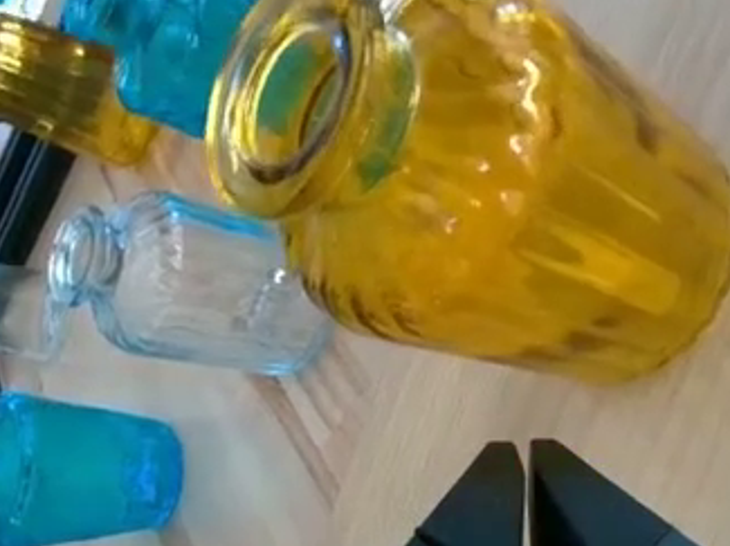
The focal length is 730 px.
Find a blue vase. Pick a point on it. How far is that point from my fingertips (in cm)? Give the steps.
Where the fingertips would meet: pixel (524, 470), depth ≈ 10.9 cm
Blue vase: pixel (61, 472), depth ≈ 31.0 cm
Ahead = object depth - fingertip depth = 31.0 - 10.9 = 20.1 cm
Right of the fingertips ≈ -17.9 cm
Down from the fingertips ≈ 3.6 cm
Straight-line distance = √(ahead² + right² + down²) = √(20.1² + (-17.9)² + 3.6²) = 27.2 cm
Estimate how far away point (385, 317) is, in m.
0.11
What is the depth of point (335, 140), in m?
0.10
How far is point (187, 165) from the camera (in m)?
0.40
